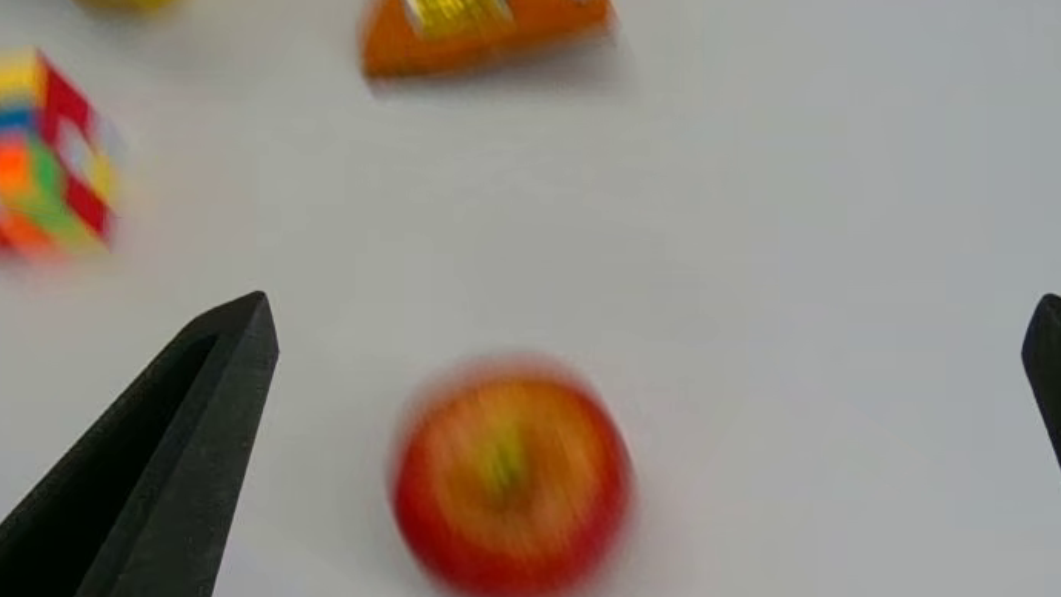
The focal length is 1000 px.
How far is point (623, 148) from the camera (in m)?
0.43
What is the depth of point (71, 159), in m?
0.42
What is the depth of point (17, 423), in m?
0.41
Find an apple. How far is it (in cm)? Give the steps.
Pixel: (514, 474)
Edge pixels: (392, 481), (631, 481)
Size in the image = 631 - 392 = 239 px
Real size ≈ 7.7 cm
Distance from the camera = focal length * real size / size in the image = 1000 * 7.7 / 239 = 32.2 cm
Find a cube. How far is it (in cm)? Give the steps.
Pixel: (8, 177)
Edge pixels: (8, 54), (8, 259)
Size in the image = 259 - 54 = 205 px
Real size ≈ 8.6 cm
Distance from the camera = focal length * real size / size in the image = 1000 * 8.6 / 205 = 42.0 cm
